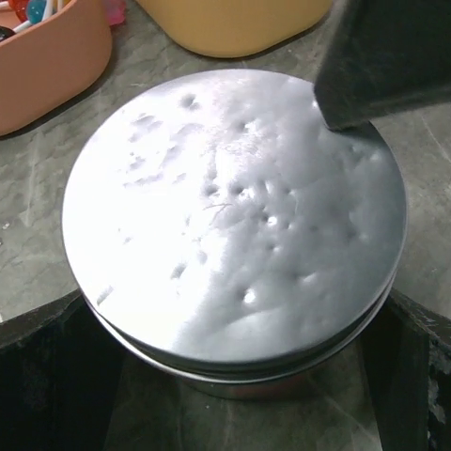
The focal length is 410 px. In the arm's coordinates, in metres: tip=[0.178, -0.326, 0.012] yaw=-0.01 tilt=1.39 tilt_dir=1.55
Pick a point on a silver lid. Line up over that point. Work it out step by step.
Silver lid: at (236, 206)
Going straight down, the gripper lands at: (247, 275)
Gap right in the image ~ -0.003 m
Gap up in the image ~ -0.009 m (measured in the arm's xy plane; from this camera angle, the point appears above the landing spot)
Image right, in the arm's axes = (cos(yaw), sin(yaw)) = (cos(-0.01), sin(-0.01)) = (1.000, -0.010)
Image up, in the arm's axes = (-sin(yaw), cos(yaw)) = (0.010, 1.000)
Move = gap right * image right + gap up * image up = -0.003 * (1.000, -0.010) + (-0.009) * (0.010, 1.000) = (-0.003, -0.009) m
Target = tip + move = (0.178, -0.326) + (-0.003, -0.009) = (0.175, -0.335) m
Length of the move = sqrt((-0.003)**2 + (-0.009)**2) = 0.009 m
Lined up to begin with (within 0.02 m)? 0.009 < 0.02, so yes
